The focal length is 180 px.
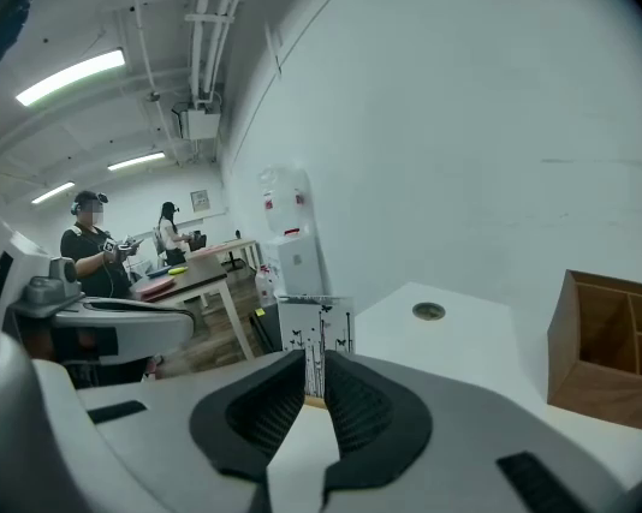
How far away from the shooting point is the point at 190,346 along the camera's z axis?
5.100 feet

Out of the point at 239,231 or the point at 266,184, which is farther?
the point at 239,231

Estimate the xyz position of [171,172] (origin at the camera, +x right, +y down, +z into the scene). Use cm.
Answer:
(-391.3, -226.1, 368.0)

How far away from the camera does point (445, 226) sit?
537 millimetres

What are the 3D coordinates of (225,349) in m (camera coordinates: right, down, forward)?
(-0.922, 0.903, 1.512)

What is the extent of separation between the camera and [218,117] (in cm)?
222.4

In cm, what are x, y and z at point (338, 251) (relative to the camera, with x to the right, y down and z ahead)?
(10.4, -2.8, 107.2)

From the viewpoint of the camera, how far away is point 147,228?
3562mm

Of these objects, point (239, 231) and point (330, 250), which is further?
point (239, 231)

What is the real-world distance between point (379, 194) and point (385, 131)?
9.77 inches

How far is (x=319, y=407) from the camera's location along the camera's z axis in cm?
20.1

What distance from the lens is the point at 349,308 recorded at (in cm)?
18.1

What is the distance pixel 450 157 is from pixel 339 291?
935mm

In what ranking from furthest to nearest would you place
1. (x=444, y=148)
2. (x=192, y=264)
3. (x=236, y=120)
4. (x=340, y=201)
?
(x=236, y=120), (x=192, y=264), (x=340, y=201), (x=444, y=148)

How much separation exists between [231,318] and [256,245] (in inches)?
72.47

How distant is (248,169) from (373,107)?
2032 millimetres

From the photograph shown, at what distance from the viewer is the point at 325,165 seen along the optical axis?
0.944 meters

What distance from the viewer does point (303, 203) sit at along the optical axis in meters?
1.188

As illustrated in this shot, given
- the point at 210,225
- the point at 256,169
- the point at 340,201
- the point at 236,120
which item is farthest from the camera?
the point at 210,225

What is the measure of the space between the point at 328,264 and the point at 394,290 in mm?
508

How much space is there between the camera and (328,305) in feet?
0.615

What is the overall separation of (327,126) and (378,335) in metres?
0.973
